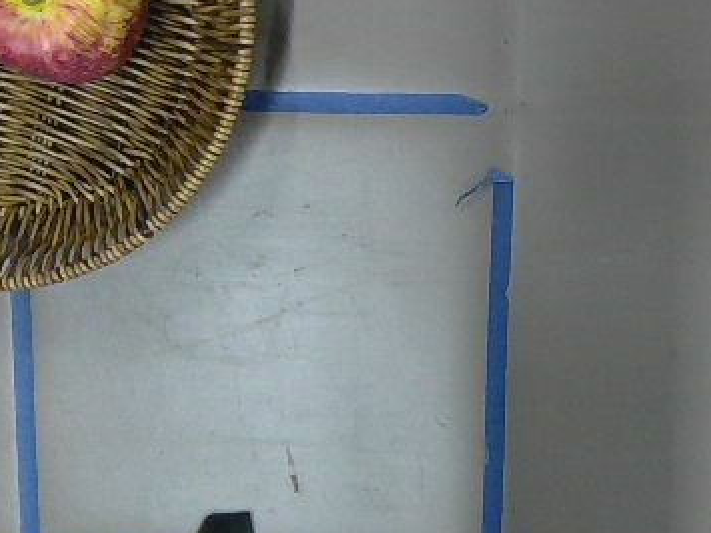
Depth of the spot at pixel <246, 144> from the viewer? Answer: around 17.8 in
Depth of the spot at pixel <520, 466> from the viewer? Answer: around 18.2 in
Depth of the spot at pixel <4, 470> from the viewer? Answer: around 19.4 in
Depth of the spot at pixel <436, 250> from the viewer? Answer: around 17.7 in
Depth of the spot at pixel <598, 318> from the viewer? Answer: around 17.6 in
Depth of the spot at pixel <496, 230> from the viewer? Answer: around 17.5 in
